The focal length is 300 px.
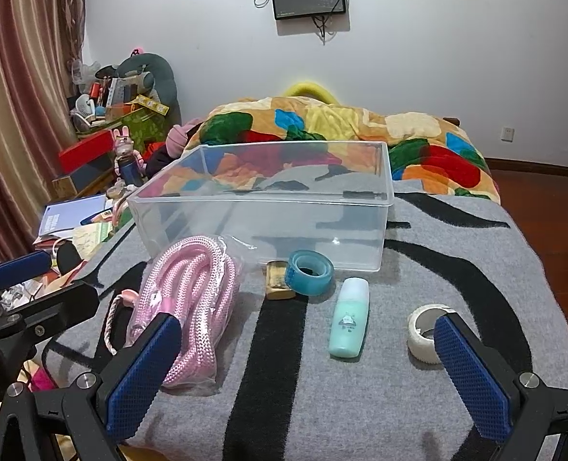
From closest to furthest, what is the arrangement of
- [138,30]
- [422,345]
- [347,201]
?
[422,345]
[347,201]
[138,30]

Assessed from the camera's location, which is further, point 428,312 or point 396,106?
point 396,106

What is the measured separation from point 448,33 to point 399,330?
5.802 feet

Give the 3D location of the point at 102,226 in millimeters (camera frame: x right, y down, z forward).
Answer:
(-547, -13, 778)

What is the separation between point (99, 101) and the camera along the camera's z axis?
5.308ft

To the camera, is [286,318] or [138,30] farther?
[138,30]

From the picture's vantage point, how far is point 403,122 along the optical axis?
0.815 m

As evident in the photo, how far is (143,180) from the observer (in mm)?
1200

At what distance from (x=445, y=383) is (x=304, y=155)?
0.987 ft

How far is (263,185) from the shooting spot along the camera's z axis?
41.0 centimetres

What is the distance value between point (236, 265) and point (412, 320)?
0.134 meters

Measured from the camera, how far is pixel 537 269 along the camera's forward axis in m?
0.215

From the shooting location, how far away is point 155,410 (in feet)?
0.536

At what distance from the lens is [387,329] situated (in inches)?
7.98

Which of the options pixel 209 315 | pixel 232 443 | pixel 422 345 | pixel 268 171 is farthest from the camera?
pixel 268 171

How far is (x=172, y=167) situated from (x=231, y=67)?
1608mm

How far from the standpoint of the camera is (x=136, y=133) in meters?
1.575

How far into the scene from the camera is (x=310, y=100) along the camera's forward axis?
980 mm

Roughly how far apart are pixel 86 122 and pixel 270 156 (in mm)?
1866

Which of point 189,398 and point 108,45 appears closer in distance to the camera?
point 189,398

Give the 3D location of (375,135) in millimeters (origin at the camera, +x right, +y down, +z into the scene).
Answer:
(268, -285, 828)

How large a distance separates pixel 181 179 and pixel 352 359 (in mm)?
293

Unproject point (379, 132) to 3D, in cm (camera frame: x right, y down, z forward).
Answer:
(27.9, -29.2, 82.2)
